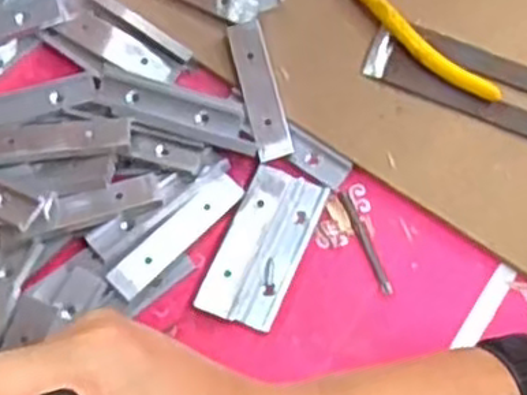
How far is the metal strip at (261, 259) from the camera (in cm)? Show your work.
Edges: (294, 176), (228, 322)
Real size ≈ 8.2 cm
Apparent size = √((294 - 228)² + (322 - 176)²) = 160 px
Focal length ≈ 900 px
Depth = focal length · real size / apparent size = 900 · 8.2 / 160 = 46.1 cm
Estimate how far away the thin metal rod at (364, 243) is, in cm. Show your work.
Edges: (341, 190), (390, 294)
Real size ≈ 5.9 cm
Apparent size = √((390 - 341)² + (294 - 190)²) = 115 px
Depth = focal length · real size / apparent size = 900 · 5.9 / 115 = 46.2 cm
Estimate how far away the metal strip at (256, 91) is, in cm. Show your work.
Edges: (240, 23), (277, 159)
Real size ≈ 7.6 cm
Apparent size = √((277 - 240)² + (159 - 23)²) = 141 px
Depth = focal length · real size / apparent size = 900 · 7.6 / 141 = 48.5 cm
